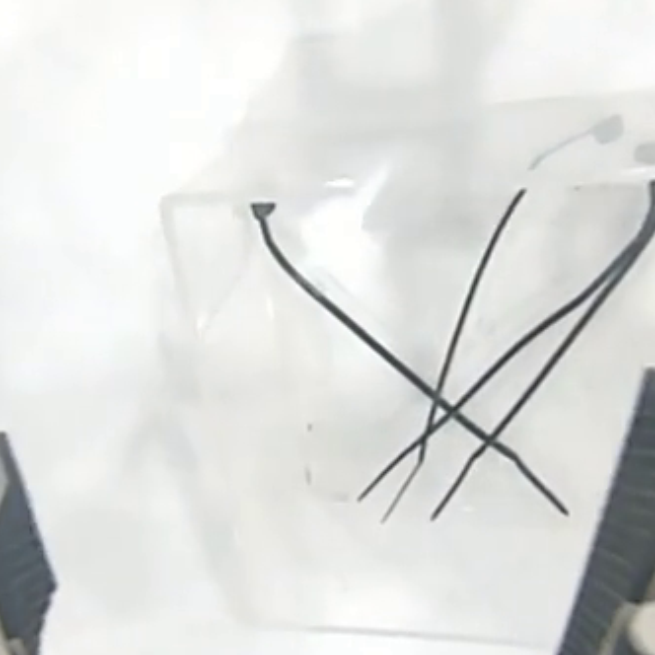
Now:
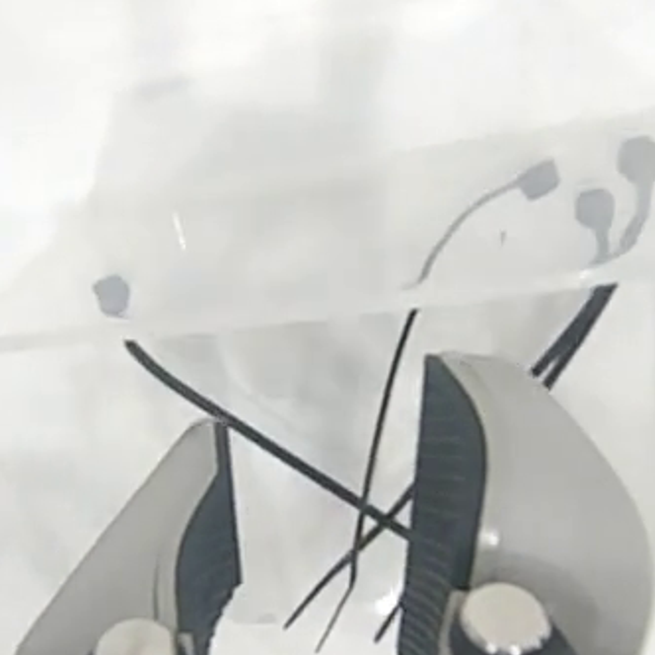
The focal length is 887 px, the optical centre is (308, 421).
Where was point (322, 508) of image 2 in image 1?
[402, 396]
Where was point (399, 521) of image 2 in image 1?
[464, 416]
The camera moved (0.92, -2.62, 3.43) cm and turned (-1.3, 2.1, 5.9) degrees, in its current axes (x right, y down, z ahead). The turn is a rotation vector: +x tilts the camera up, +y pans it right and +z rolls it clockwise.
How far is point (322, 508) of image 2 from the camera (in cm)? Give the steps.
Match in image 1: (402, 396)
Lens distortion: small
Without the rotation = (402, 396) rotated by (1.3, -2.1, -5.9) degrees = (365, 368)
Parallax in y = 368 - 508 = -140 px
Pixels from centre = 368 - 421 = -53 px
Depth = (focal length * move down - pixels from centre * move ahead) / parallax = (887 * (-2.62) - (-53) * 3.43) / (-140) = (-2323.94 - (-181.79)) / (-140) = -2142.15 / (-140) = 15.3 cm
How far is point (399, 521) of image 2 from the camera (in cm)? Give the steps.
Match in image 1: (464, 416)
Lens distortion: small
Without the rotation = (464, 416) rotated by (1.3, -2.1, -5.9) degrees = (428, 382)
Parallax in y = 382 - 521 = -139 px
Pixels from centre = 382 - 421 = -39 px
Depth = (focal length * move down - pixels from centre * move ahead) / parallax = (887 * (-2.62) - (-39) * 3.43) / (-139) = (-2323.94 - (-133.77)) / (-139) = -2190.17 / (-139) = 15.8 cm
